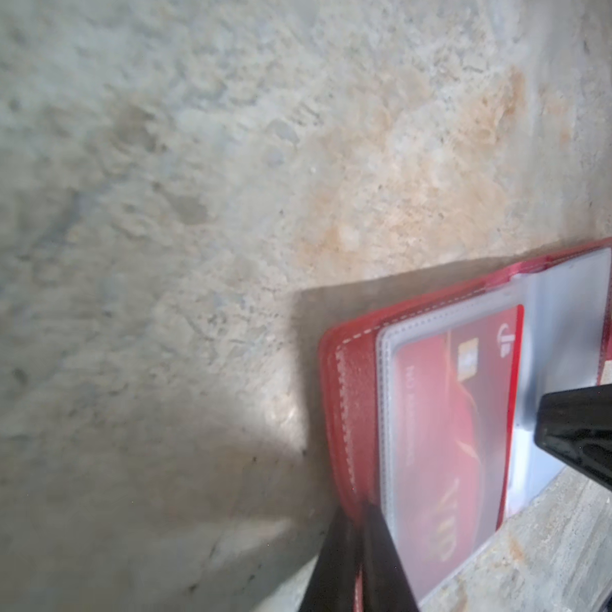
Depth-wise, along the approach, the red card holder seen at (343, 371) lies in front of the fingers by 0.2 in.
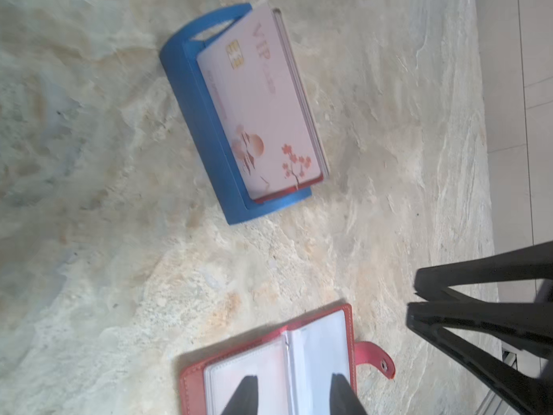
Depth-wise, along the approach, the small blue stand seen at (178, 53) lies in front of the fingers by 4.6 in.
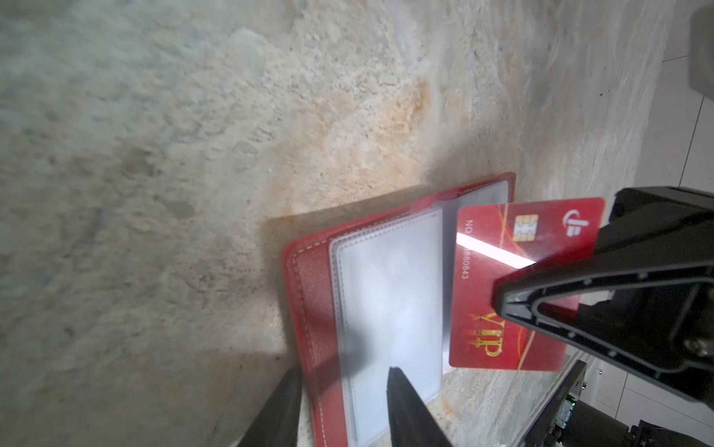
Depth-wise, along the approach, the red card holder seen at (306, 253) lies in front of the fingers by 0.5 in.
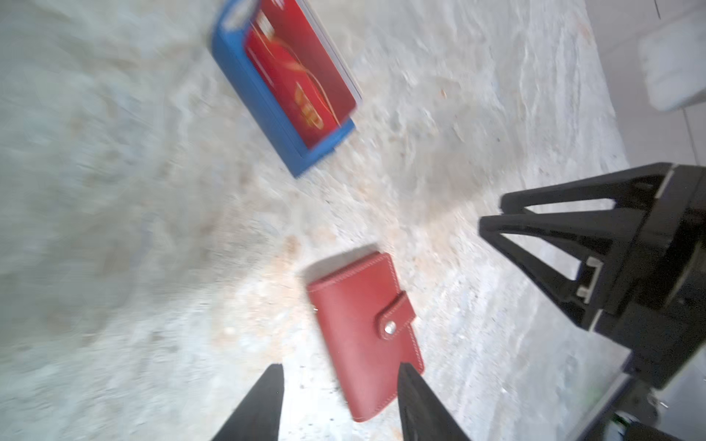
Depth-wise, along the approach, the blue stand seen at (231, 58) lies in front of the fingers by 5.5 in.
